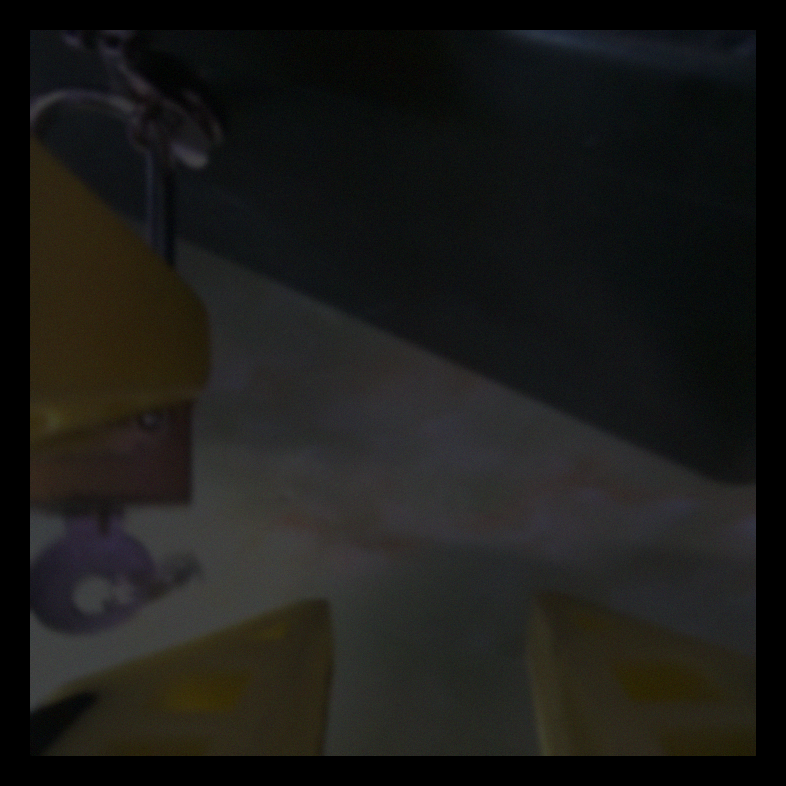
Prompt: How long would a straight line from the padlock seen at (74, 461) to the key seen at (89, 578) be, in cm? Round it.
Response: 2 cm

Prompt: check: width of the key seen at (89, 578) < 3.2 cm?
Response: yes

